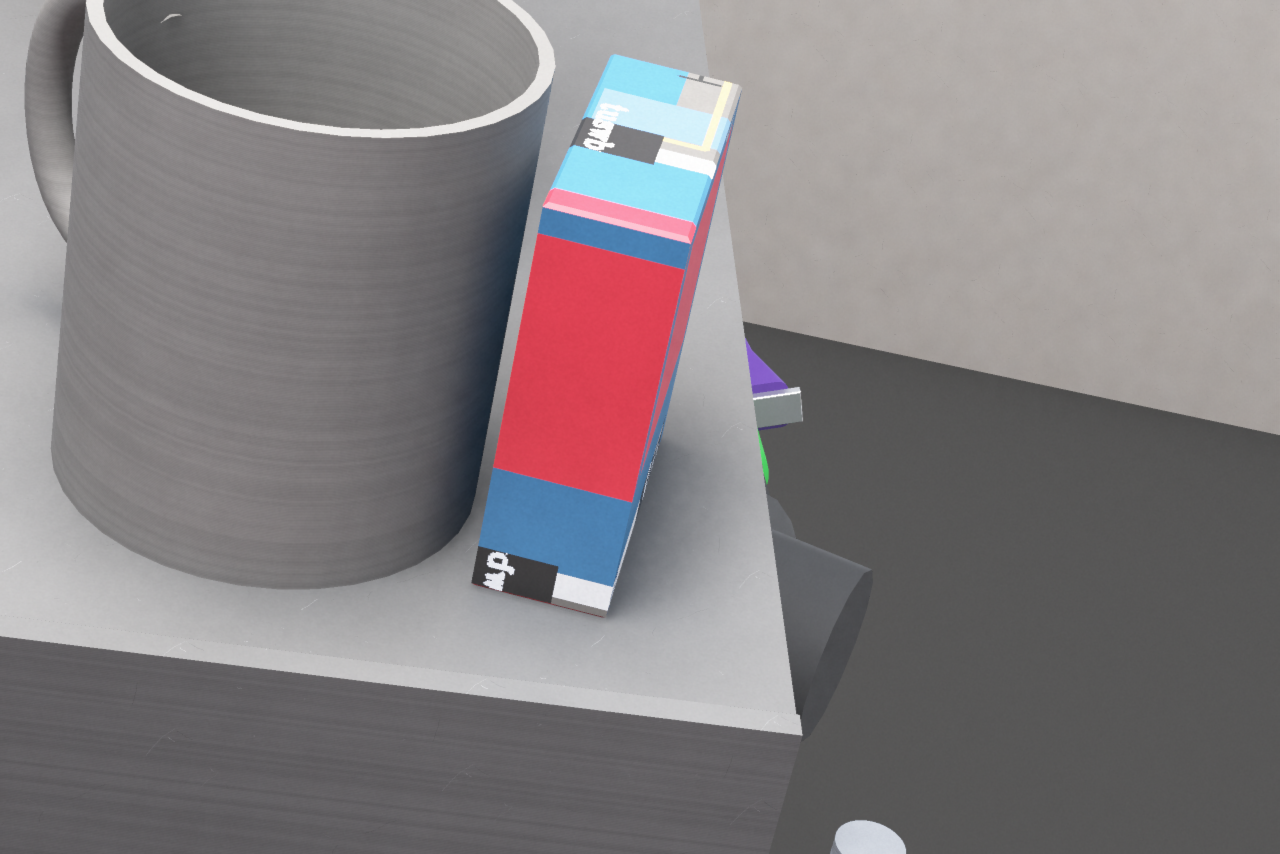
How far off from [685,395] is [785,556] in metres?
0.718

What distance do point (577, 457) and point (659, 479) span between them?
0.219 ft

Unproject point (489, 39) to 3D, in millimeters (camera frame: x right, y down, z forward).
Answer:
(-30, -77, 516)

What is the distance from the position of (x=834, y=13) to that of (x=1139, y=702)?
3.463ft

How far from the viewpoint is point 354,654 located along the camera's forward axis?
49.1 centimetres

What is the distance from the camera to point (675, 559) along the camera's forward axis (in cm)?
53.7

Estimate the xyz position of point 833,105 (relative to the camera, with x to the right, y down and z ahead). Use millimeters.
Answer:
(276, -459, 3710)

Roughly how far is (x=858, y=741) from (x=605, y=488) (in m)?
2.649

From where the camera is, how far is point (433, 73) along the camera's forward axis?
529mm

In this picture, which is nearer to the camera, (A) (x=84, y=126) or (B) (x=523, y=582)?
(A) (x=84, y=126)

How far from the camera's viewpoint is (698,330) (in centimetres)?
61.8

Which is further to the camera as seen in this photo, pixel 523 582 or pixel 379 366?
pixel 523 582

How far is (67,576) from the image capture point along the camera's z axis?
0.494 meters

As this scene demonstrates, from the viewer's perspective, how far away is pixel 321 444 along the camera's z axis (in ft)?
1.596

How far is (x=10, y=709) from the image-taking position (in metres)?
0.485

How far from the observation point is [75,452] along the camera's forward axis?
50.8 centimetres

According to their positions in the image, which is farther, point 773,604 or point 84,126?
point 773,604
